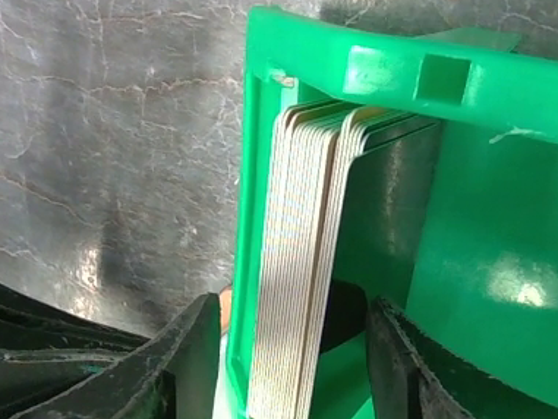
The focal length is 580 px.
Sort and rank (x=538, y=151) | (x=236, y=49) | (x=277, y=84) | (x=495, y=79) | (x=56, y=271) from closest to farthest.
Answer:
(x=495, y=79)
(x=277, y=84)
(x=538, y=151)
(x=236, y=49)
(x=56, y=271)

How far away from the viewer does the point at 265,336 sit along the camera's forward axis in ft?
0.398

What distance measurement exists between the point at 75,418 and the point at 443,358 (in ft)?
0.198

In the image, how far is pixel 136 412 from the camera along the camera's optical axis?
7.7 cm

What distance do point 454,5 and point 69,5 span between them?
0.130 meters

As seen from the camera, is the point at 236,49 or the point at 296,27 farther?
the point at 236,49

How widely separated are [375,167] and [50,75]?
0.148 meters

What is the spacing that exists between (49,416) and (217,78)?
5.27 inches

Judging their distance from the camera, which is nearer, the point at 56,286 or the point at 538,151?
the point at 538,151

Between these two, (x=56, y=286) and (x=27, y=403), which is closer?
(x=27, y=403)

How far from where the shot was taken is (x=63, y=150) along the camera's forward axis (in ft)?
0.740

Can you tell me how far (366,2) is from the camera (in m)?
0.162

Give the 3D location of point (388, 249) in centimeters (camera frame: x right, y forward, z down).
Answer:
(2.7, 14.1, 1.0)

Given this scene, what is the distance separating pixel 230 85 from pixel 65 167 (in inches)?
3.25

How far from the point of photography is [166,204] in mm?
213

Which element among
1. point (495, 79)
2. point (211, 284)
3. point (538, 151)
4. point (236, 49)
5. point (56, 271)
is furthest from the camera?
point (56, 271)

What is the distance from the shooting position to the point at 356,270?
12.8 cm

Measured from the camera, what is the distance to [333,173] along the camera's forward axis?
4.21 inches

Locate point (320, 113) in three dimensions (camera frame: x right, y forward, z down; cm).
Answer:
(0.8, 11.0, -1.8)

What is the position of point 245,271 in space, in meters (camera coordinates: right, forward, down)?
(-0.008, 0.138, 0.015)

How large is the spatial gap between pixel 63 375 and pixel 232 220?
0.256 feet

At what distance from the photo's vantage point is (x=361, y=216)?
12.3cm

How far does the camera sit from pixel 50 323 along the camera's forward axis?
196 mm
